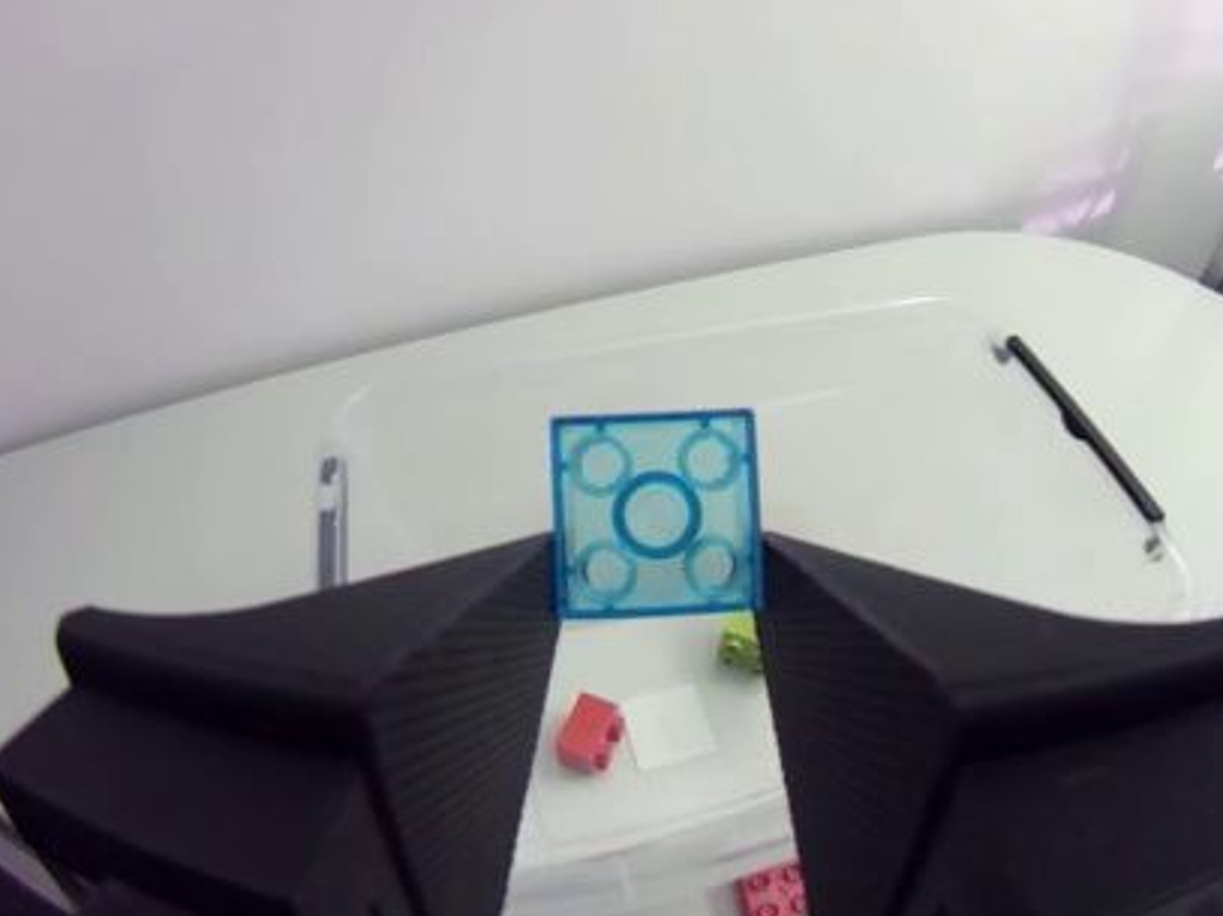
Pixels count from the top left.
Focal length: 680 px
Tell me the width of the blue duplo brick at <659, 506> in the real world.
I'd put it at 3.2cm.
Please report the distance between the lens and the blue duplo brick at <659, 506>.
10.1cm, roughly.
